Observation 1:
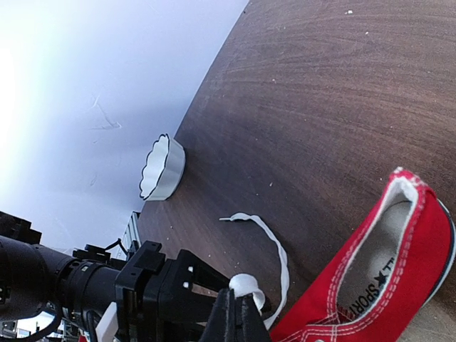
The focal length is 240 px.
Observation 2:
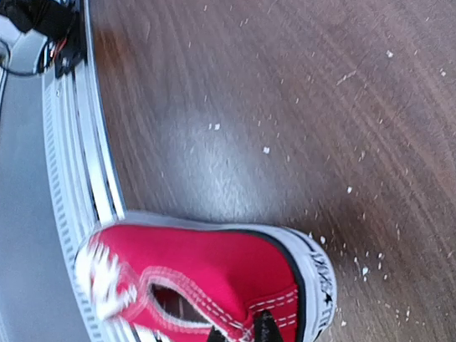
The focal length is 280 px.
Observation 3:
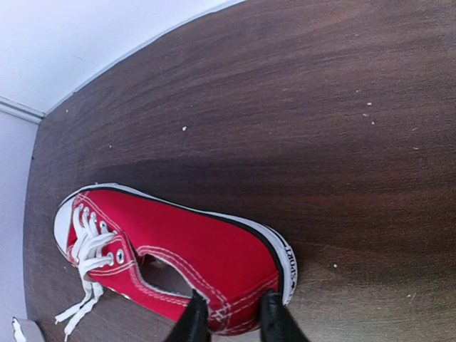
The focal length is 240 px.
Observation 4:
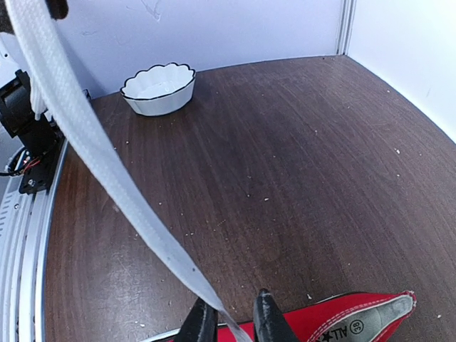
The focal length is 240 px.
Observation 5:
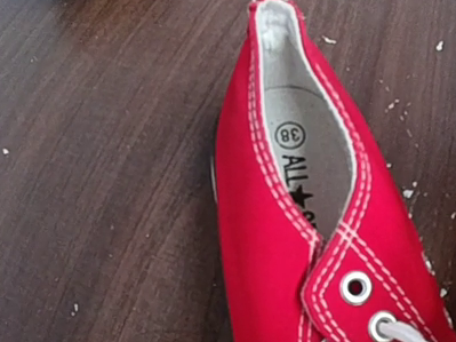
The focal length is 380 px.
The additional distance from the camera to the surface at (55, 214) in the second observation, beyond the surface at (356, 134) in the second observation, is 5.2 inches.
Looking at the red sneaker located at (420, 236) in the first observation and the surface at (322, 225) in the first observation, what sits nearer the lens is the red sneaker located at (420, 236) in the first observation.
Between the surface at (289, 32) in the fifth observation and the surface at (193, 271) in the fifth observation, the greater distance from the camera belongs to the surface at (193, 271) in the fifth observation.
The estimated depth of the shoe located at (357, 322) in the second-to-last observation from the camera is 6.3 inches.
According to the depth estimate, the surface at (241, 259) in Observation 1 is 9.9 inches from the camera.
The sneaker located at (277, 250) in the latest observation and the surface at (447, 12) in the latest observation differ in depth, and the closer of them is the sneaker located at (277, 250) in the latest observation.
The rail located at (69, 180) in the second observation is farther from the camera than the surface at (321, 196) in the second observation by 4.7 inches.
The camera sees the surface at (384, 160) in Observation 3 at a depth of 4.8 inches.
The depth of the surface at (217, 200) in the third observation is 6.7 inches.
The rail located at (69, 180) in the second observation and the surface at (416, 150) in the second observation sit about 14.5 inches from each other.
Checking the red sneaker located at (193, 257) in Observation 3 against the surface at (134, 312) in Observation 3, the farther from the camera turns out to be the surface at (134, 312) in Observation 3.
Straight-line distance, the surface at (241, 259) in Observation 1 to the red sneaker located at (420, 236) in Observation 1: 7.8 inches.
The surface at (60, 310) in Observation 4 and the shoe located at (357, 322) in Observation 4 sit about 11.7 inches from each other.
